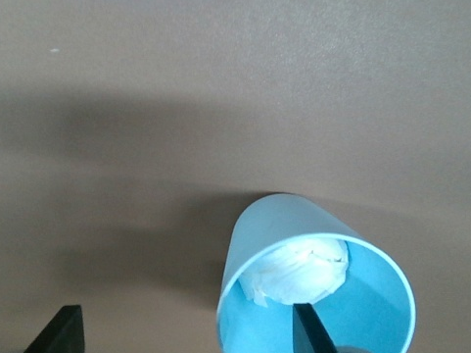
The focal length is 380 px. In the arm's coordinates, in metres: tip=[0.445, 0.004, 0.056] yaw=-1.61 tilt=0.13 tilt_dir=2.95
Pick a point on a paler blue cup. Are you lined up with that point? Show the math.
Paler blue cup: pixel (369, 316)
Spot straight below the gripper: (196, 252)
Gap right in the image: about 0.077 m
Gap up in the image: about 0.000 m
Image right, in the arm's axes = (cos(yaw), sin(yaw)) = (cos(-1.61), sin(-1.61)) = (-0.039, -0.999)
Image up, in the arm's axes = (-sin(yaw), cos(yaw)) = (0.999, -0.039)
Move = gap right * image right + gap up * image up = 0.077 * (-0.039, -0.999) + 0.000 * (0.999, -0.039) = (-0.003, -0.077) m
New position = tip + move = (0.445, 0.004) + (-0.003, -0.077) = (0.442, -0.073) m
Distance to move = sqrt((-0.003)^2 + (-0.077)^2) = 0.077 m
Lined up (within 0.02 m)? 0.077 >= 0.02, so no
